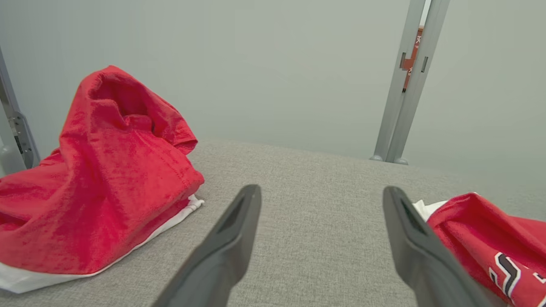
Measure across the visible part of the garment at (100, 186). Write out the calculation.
Real size ~ 19.8 cm
Endpoints: (5, 289), (173, 108)
Apparent size = sqrt((173 - 5)**2 + (289 - 108)**2) = 247 px
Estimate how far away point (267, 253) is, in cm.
26.1
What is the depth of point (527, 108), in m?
0.70
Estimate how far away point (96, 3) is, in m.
0.63
